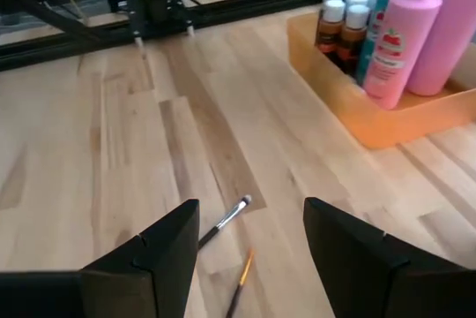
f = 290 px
Q1. Could you work out how far sideways the hand needs to shift to line up with the tall pink paint bottle at pixel (444, 40)?
[A] left by 9.9 inches
[B] right by 9.9 inches
A1. [B] right by 9.9 inches

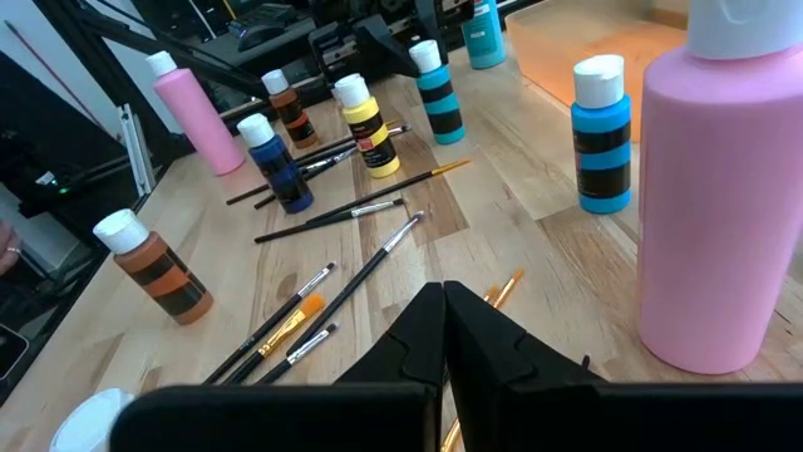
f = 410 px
Q2. Could you work out how far sideways the hand needs to shift to line up with the tall pink bottle at pixel (715, 188)?
[A] right by 3.4 inches
[B] left by 3.4 inches
A2. [A] right by 3.4 inches

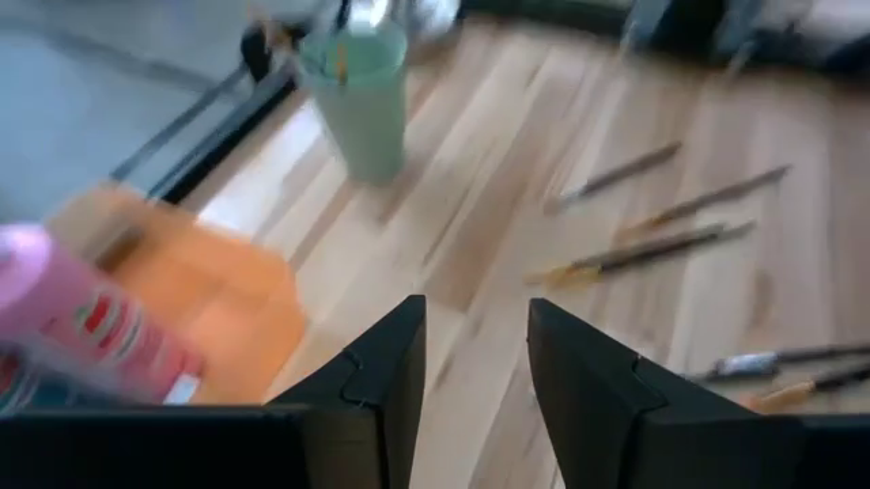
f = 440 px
Q3. Could you work out how far sideways the hand needs to shift to line up with the pink bottle at pixel (82, 332)?
[A] left by 7.0 inches
[B] right by 7.0 inches
A3. [A] left by 7.0 inches

